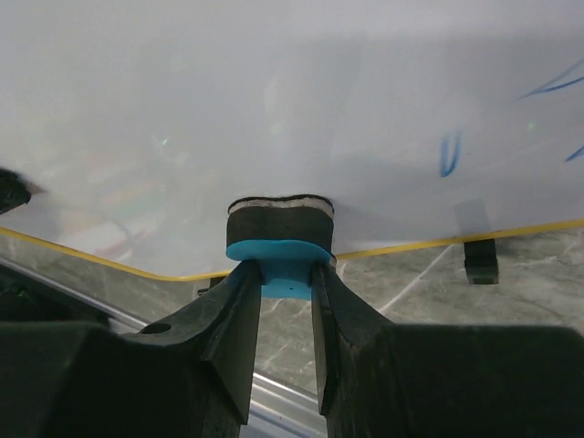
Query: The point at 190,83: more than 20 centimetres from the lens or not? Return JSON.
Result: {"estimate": false}
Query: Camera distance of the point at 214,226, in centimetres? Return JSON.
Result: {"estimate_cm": 14.9}
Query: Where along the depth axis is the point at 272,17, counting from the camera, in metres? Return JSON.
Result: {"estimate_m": 0.068}
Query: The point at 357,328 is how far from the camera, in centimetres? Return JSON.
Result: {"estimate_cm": 7.5}
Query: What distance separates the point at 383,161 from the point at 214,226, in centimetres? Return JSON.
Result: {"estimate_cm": 7.7}
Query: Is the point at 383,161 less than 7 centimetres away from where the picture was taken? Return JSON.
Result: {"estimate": false}
